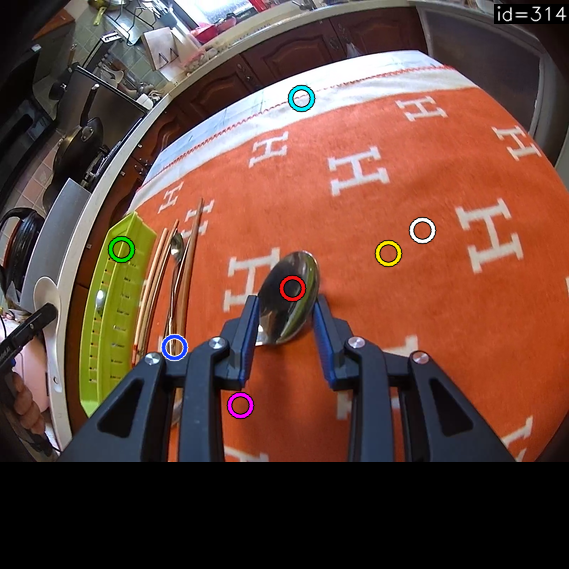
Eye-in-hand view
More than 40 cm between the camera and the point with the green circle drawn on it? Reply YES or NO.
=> NO
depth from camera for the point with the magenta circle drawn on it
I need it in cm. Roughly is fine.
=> ~12 cm
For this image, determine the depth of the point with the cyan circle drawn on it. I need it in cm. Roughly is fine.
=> ~25 cm
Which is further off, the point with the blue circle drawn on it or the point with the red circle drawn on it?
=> The point with the blue circle drawn on it
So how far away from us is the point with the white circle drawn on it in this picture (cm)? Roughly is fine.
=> ~12 cm
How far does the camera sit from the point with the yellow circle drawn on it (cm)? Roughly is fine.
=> ~12 cm
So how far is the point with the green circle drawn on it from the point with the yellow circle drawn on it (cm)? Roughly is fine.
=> ~27 cm
